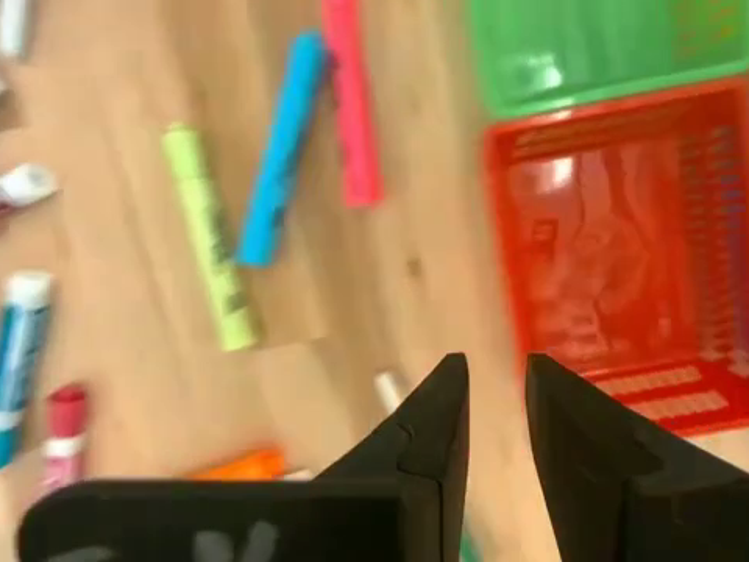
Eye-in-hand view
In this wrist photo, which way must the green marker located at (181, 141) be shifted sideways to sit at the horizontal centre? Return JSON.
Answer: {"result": "right"}
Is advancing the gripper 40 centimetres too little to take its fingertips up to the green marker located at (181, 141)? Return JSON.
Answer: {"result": false}
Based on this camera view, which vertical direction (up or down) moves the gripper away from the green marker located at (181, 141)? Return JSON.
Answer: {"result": "down"}
